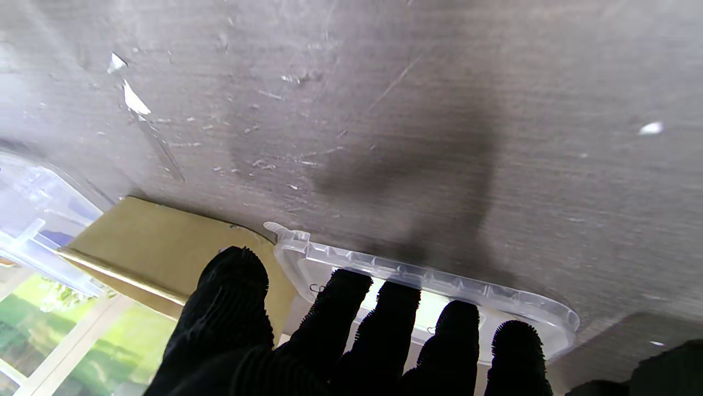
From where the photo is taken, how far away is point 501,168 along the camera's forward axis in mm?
89

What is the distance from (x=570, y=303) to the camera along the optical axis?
129mm

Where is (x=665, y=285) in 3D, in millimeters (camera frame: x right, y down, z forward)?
(111, 26, 102)

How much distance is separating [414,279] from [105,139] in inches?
7.24

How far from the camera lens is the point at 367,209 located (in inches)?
5.13

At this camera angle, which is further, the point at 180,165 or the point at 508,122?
the point at 180,165

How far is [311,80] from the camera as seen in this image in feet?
0.29

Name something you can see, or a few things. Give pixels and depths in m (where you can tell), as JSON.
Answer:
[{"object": "small white scrap", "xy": [133, 100], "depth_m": 0.129}, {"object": "small clear lid", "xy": [429, 278]}, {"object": "kraft paper bowl", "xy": [148, 242], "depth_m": 0.194}]

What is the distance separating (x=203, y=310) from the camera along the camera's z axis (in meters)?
0.07

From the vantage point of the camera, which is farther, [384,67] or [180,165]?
[180,165]

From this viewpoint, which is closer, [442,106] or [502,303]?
[442,106]

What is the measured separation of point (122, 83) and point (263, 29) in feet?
0.26

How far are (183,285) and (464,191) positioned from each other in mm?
158

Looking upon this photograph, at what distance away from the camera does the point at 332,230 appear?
15.5cm

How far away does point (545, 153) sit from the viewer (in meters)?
0.08

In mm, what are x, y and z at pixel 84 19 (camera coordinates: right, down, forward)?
(-90, -66, 102)

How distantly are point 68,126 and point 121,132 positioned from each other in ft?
0.15

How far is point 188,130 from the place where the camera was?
0.13 metres
